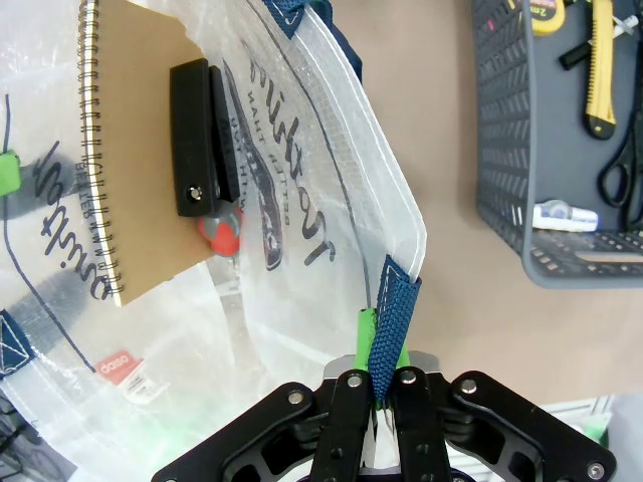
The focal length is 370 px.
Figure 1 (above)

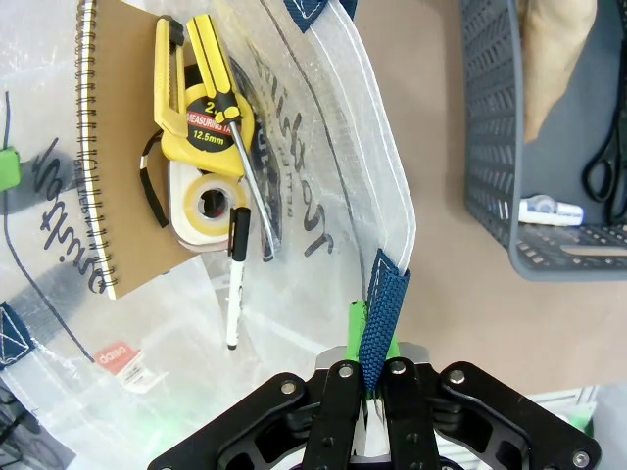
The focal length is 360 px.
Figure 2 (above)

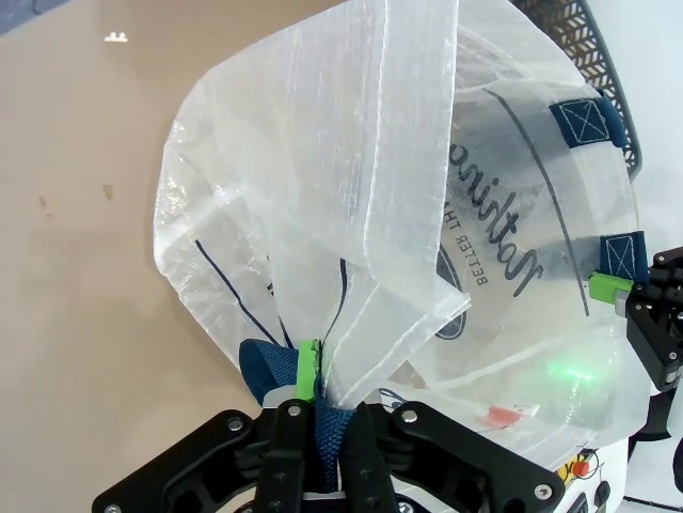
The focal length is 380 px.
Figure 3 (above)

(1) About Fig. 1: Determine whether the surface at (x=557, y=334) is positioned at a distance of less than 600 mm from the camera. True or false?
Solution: True.
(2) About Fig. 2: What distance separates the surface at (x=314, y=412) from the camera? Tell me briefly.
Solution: The depth of the surface at (x=314, y=412) is 96 mm.
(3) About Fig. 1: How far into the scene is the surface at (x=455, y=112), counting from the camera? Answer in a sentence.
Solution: The range from the camera to the surface at (x=455, y=112) is 285 mm.
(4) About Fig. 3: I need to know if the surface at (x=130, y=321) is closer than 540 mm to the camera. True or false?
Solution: True.
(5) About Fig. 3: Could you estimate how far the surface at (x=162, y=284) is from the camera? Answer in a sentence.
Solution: In camera coordinates, the surface at (x=162, y=284) has a depth of 285 mm.
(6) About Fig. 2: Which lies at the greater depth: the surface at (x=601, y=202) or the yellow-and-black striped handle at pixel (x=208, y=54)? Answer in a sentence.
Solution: Of the surface at (x=601, y=202) and the yellow-and-black striped handle at pixel (x=208, y=54), the one sitting further away is the surface at (x=601, y=202).
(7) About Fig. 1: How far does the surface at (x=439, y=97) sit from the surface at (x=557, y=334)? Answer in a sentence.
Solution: The direct distance between the surface at (x=557, y=334) and the surface at (x=439, y=97) works out to 259 mm.
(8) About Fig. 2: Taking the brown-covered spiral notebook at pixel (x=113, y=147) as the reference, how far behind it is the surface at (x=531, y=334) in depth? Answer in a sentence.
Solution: The additional distance from the camera to the surface at (x=531, y=334), beyond the brown-covered spiral notebook at pixel (x=113, y=147), is 130 mm.
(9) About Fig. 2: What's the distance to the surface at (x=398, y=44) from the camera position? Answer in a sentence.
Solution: The photo places the surface at (x=398, y=44) at a depth of 278 mm.
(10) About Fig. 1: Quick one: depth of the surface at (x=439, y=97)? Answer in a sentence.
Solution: The camera is separated from the surface at (x=439, y=97) by 284 mm.
